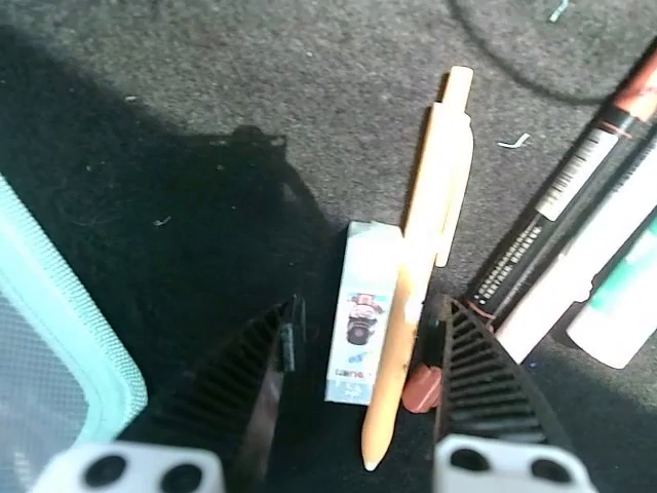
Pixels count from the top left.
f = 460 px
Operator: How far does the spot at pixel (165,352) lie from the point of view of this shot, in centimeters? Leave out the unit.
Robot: 17.6
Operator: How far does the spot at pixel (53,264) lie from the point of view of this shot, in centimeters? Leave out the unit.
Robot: 16.2
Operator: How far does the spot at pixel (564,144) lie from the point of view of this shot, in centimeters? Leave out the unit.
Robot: 14.8
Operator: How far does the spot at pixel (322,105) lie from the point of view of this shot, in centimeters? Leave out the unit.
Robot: 14.5
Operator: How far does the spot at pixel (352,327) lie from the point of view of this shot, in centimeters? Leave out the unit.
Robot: 16.2
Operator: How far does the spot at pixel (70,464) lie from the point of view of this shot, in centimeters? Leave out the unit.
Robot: 7.6
